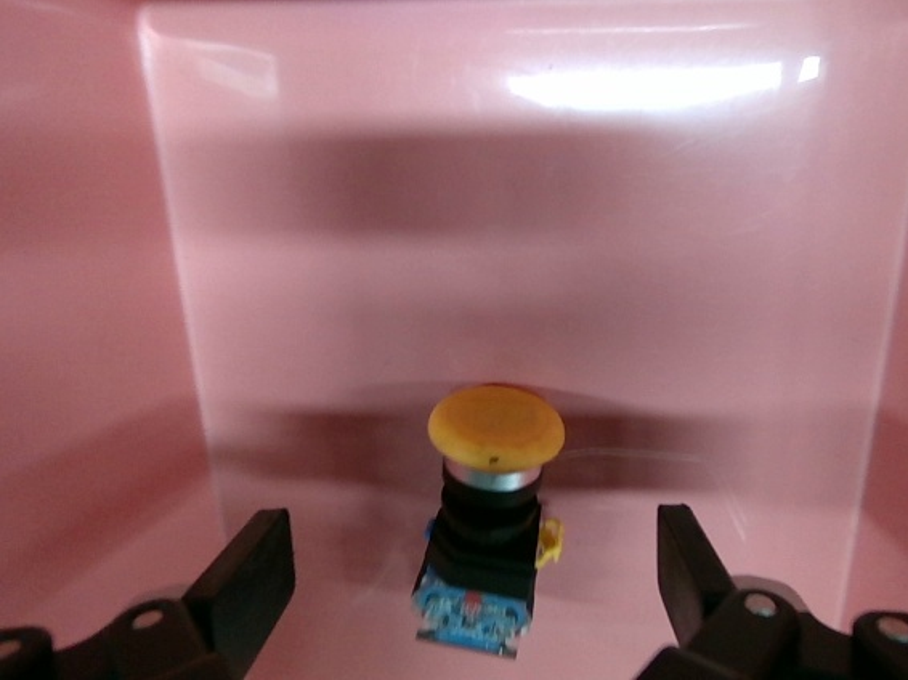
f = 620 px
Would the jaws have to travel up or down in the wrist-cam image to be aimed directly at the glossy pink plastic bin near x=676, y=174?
up
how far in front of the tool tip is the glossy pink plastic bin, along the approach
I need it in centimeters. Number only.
2.1
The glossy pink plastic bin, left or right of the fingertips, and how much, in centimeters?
right 5.6
